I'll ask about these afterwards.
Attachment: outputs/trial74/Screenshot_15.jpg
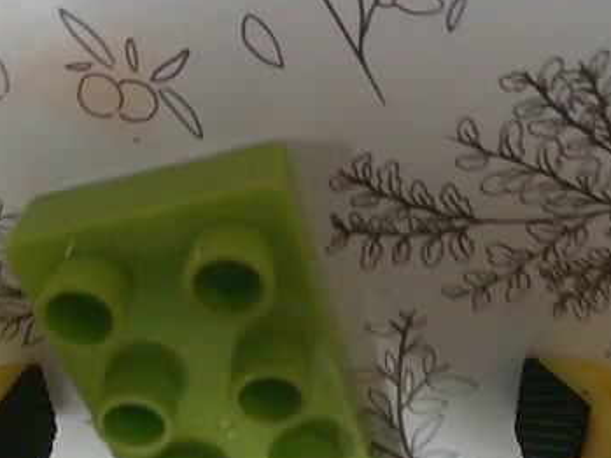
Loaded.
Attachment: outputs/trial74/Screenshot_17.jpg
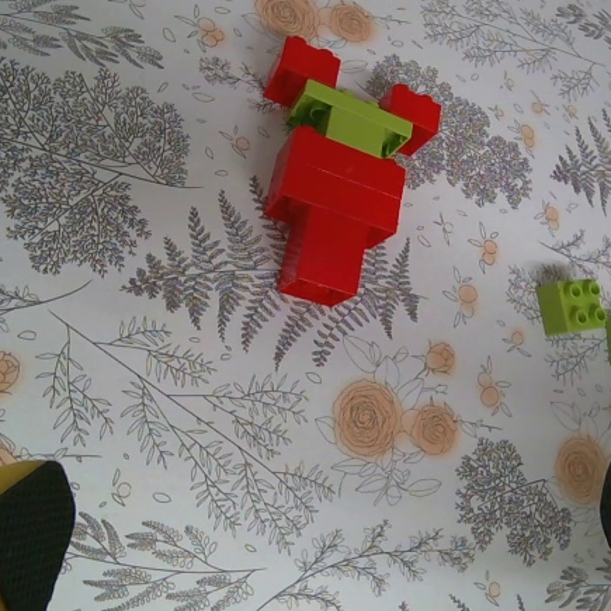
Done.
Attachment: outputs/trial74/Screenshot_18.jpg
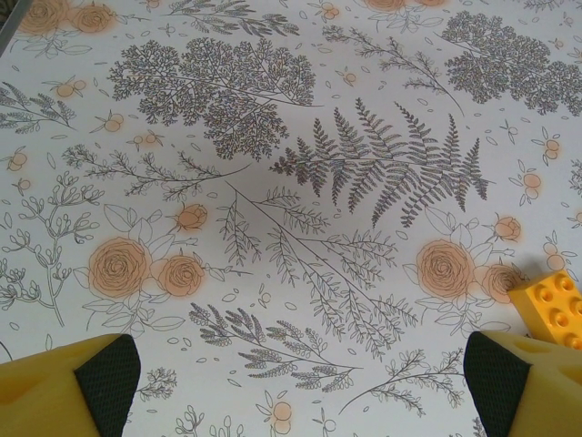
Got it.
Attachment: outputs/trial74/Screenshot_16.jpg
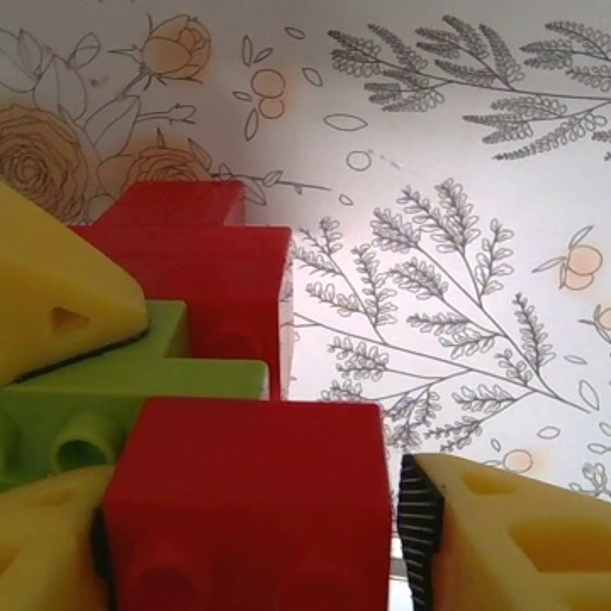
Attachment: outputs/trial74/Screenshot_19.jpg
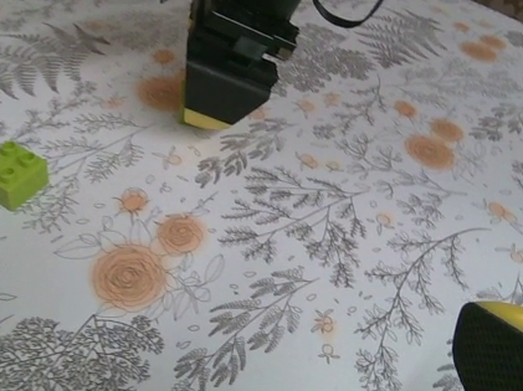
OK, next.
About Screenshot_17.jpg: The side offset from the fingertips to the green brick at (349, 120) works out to one centimetre to the right.
